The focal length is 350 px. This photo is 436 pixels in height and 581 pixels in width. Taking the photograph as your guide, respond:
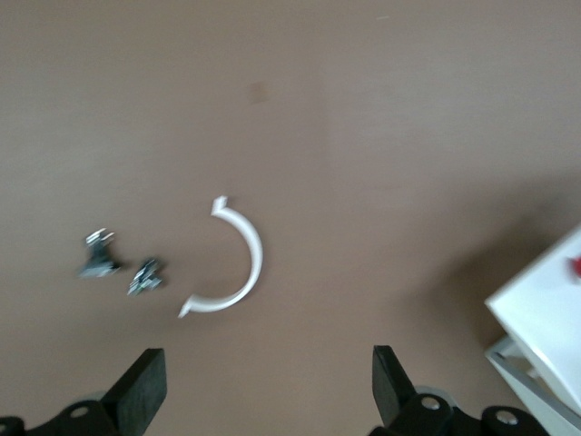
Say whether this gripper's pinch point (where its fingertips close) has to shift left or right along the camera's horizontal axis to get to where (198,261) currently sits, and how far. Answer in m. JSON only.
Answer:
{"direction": "left", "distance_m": 0.140}

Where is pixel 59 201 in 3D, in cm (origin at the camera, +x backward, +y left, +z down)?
(-53.9, 36.1, -3.2)

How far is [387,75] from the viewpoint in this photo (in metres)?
0.530

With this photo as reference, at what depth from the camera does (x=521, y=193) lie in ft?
1.839

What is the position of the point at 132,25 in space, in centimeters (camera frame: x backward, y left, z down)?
(-50.9, 23.4, -28.6)

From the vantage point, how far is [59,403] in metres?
0.582

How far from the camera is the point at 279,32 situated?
517 mm

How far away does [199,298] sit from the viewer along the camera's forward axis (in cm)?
56.5

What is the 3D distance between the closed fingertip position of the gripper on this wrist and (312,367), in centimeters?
46.4

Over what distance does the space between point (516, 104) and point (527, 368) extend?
0.416m

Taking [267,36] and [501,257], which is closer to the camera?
[267,36]

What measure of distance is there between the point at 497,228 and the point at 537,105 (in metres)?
0.199

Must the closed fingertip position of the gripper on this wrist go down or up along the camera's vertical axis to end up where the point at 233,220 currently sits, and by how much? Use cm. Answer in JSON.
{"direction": "up", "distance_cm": 6.5}

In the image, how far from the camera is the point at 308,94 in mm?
530

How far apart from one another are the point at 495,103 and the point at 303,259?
0.384m

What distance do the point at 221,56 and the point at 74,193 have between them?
1.004ft

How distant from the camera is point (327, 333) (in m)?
0.582

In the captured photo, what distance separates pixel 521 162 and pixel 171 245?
0.570 m

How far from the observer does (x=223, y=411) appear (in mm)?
594

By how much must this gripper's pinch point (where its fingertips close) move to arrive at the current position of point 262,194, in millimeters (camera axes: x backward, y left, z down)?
(-383, 37, -104)

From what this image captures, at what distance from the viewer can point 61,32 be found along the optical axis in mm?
507

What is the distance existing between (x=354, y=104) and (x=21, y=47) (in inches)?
19.46

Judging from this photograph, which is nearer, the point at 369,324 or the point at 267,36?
the point at 267,36

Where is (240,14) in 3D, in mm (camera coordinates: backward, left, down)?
(-512, 78, -304)
